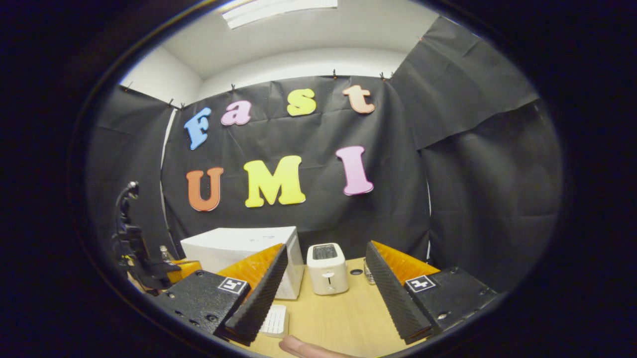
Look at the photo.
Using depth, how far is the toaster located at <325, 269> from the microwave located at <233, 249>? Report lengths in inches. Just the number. 11.4
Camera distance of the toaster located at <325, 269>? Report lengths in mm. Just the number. 437
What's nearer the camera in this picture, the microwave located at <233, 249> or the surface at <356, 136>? microwave located at <233, 249>
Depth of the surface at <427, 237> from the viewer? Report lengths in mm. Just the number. 807
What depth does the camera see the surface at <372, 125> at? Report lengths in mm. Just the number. 902
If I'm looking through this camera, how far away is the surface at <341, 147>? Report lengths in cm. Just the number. 91.8
